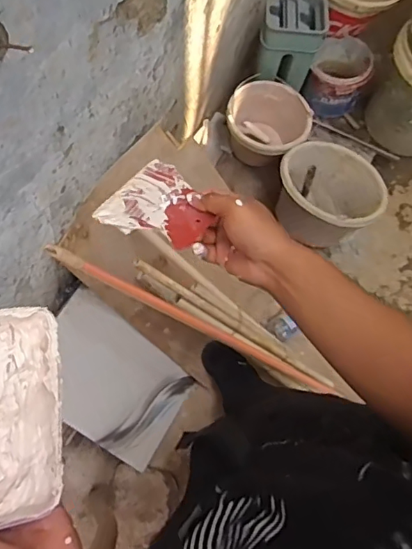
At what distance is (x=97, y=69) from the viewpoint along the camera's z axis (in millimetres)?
763

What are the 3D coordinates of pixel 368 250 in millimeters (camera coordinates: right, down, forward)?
(500, -86, 1698)

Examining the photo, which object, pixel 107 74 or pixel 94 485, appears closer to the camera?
pixel 107 74

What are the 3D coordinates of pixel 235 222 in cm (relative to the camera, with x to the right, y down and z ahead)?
(2.8, -5.6, 53.1)

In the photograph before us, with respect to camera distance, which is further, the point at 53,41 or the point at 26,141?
the point at 26,141

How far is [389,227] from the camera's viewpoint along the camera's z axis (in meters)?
1.727

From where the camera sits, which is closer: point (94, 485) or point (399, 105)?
point (94, 485)

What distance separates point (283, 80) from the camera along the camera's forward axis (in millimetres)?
1613

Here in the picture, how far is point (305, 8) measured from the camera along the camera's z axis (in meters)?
1.523

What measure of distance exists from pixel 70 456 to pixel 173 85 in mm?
988

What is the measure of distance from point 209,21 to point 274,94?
1.623 ft

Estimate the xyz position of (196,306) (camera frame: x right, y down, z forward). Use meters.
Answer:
(-0.026, 0.068, 1.197)

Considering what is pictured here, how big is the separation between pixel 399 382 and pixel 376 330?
4.5cm

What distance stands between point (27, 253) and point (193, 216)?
16.08 inches

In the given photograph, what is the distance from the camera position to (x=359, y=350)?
0.489 metres

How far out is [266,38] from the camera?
1.503 metres

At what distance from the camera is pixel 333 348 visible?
0.503 metres

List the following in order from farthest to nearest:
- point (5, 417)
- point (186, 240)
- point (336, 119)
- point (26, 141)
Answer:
point (336, 119), point (26, 141), point (186, 240), point (5, 417)

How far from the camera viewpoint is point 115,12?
0.727 metres

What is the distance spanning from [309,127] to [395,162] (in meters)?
0.338

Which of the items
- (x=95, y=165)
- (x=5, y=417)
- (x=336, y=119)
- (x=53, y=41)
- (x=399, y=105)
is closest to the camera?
(x=5, y=417)

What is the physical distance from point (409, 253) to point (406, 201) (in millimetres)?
185

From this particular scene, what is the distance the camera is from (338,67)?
6.093ft
